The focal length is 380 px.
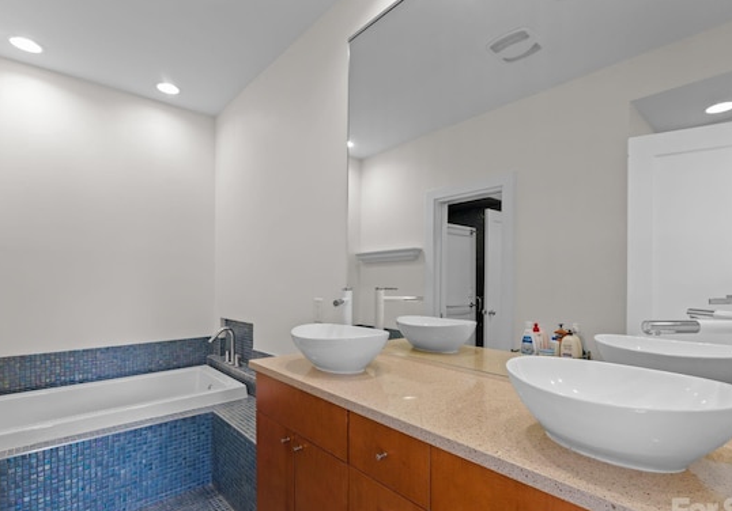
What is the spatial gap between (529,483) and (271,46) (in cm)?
271

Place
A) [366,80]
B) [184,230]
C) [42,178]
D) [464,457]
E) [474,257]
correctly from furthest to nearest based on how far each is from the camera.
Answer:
[184,230]
[42,178]
[366,80]
[474,257]
[464,457]

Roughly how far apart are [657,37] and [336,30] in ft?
5.25

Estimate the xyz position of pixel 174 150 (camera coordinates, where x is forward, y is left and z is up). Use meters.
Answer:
(3.31, 1.61, 0.88)

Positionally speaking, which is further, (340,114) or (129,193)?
(129,193)

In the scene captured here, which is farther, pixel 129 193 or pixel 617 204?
pixel 129 193

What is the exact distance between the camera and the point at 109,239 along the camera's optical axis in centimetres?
298

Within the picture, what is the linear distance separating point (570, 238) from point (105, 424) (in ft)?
8.37

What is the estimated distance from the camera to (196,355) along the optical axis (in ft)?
10.9

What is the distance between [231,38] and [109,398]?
264 cm

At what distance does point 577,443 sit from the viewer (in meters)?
0.71

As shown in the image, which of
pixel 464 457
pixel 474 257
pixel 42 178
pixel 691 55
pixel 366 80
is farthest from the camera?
pixel 42 178

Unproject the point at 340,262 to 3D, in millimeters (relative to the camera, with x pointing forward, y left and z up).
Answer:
(2038, 132, -45)

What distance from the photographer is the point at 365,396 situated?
1.15 metres

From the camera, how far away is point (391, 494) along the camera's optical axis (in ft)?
3.17

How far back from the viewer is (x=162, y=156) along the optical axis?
10.6 ft

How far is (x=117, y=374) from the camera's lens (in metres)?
2.93

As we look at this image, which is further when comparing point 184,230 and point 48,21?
point 184,230

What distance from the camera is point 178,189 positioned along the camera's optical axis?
332cm

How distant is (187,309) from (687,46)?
348cm

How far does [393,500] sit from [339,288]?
1188 mm

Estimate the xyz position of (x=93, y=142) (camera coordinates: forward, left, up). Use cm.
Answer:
(294, 203, 84)

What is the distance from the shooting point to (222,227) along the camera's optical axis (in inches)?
132
